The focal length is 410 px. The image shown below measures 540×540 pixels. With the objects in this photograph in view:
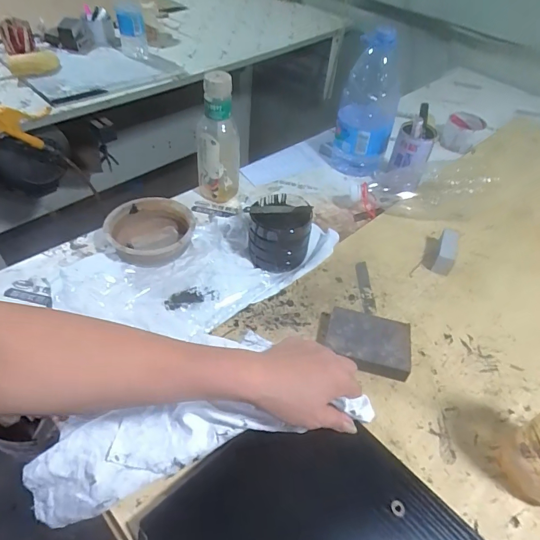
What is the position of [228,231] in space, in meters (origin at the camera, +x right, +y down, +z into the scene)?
(-0.067, -0.063, 0.668)

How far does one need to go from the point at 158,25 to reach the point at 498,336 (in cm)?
146.7

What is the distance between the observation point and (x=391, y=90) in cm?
71.3

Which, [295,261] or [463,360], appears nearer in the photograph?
[463,360]

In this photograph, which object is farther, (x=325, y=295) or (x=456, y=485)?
(x=325, y=295)

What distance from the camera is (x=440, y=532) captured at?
0.362 metres

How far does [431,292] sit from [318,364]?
289 millimetres

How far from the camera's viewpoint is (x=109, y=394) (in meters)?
0.314

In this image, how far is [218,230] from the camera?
0.664 metres

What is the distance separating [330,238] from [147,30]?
122.1 centimetres

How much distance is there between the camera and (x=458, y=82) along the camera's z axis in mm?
1175

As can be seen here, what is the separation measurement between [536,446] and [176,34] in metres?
1.552

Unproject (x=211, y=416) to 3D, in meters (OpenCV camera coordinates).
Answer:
(-0.056, 0.142, 0.399)

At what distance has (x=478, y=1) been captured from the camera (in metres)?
1.250

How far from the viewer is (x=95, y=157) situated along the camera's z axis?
55.73 inches

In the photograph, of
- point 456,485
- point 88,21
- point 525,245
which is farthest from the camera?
point 88,21

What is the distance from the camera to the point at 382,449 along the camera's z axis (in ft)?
1.332

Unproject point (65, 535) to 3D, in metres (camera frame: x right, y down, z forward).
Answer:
(-0.567, 0.734, 1.139)

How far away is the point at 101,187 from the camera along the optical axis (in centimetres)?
160.7

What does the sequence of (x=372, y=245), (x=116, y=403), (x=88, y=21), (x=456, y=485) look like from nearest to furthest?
(x=116, y=403)
(x=456, y=485)
(x=372, y=245)
(x=88, y=21)

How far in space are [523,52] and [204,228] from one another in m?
1.114

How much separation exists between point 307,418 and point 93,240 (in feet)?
1.499

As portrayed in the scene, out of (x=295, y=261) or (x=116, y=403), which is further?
(x=295, y=261)
